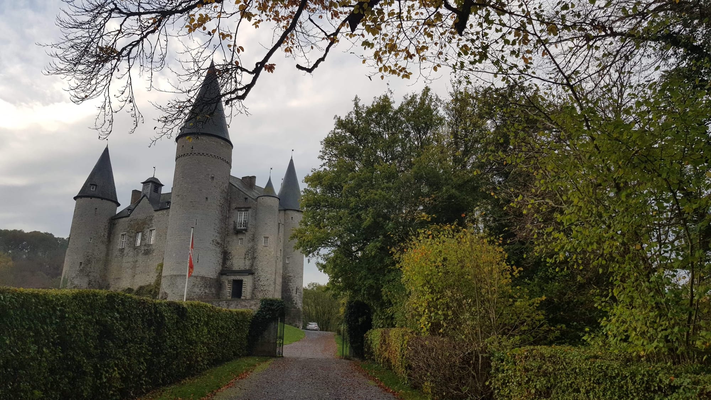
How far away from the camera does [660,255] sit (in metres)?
4.96

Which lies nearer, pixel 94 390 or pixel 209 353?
pixel 94 390

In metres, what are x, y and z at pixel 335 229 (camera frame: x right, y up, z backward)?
(-0.91, -1.33, -19.91)

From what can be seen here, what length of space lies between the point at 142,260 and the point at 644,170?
149 ft

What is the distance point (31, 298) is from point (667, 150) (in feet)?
25.9

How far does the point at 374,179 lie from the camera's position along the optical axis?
19.6m

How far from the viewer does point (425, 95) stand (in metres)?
21.8

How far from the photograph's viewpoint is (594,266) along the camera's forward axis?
8906 millimetres

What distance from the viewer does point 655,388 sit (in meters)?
4.01

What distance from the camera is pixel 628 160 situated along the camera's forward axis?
480 cm

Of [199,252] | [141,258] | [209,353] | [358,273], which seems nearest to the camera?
[209,353]

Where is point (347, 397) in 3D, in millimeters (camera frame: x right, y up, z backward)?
(-165, -4258, -9656)

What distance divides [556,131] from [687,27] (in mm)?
2328

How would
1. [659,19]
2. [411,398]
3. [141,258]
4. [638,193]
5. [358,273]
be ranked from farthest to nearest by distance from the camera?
[141,258] > [358,273] > [411,398] > [659,19] > [638,193]

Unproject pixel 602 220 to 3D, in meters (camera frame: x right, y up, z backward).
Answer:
(3.01, -0.25, -5.46)

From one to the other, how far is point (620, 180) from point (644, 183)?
0.35 metres

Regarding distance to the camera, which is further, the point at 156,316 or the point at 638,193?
the point at 156,316

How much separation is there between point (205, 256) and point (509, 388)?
110 feet

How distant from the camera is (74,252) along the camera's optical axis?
43750mm

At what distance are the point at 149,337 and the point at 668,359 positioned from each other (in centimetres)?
916

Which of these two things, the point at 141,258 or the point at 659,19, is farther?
the point at 141,258

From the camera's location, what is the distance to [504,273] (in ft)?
30.9

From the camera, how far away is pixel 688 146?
4617 millimetres
